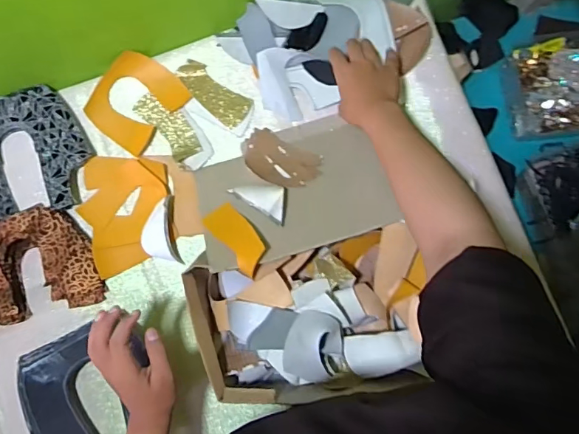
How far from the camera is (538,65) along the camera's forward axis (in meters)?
0.778

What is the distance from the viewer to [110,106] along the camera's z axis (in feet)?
2.255

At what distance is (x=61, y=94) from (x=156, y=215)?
0.797ft

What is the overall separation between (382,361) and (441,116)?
35.3cm

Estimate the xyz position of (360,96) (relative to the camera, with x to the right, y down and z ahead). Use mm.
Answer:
(86, -148, 589)

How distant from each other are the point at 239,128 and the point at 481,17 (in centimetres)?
49.2

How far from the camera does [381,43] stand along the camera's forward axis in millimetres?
668

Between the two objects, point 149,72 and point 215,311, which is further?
point 149,72

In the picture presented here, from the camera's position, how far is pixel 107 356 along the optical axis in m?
0.472

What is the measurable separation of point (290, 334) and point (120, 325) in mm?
197

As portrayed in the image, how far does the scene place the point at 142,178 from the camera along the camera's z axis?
0.670m

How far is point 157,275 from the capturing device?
66.7cm

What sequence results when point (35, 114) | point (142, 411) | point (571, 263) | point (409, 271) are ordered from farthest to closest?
1. point (571, 263)
2. point (35, 114)
3. point (409, 271)
4. point (142, 411)

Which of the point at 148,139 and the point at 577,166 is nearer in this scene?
the point at 148,139

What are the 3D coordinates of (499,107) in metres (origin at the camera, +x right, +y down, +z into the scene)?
(0.358, -0.188, 0.836)

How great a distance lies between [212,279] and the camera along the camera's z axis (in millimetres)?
648

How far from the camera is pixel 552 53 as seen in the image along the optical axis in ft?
2.563

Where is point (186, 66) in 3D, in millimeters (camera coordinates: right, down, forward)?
(-153, -223, 693)

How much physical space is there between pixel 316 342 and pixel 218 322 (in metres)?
0.134

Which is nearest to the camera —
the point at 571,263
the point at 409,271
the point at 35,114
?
the point at 409,271

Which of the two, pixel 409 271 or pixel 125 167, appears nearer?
pixel 409 271

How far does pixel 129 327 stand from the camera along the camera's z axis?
0.474 metres

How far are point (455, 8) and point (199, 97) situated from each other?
0.502m
